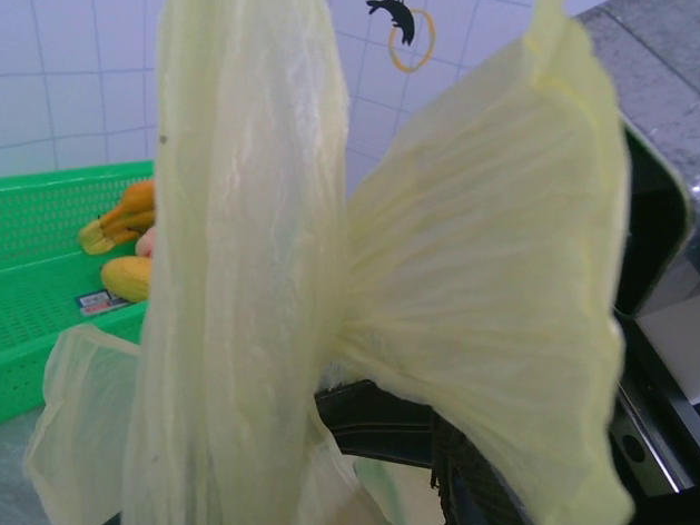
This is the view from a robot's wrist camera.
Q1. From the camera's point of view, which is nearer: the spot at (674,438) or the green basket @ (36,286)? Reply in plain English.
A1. The spot at (674,438).

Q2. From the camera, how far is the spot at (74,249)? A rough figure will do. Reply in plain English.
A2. The camera is 52 cm from the spot at (74,249).

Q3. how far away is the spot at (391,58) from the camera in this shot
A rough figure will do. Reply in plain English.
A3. Around 64 cm.

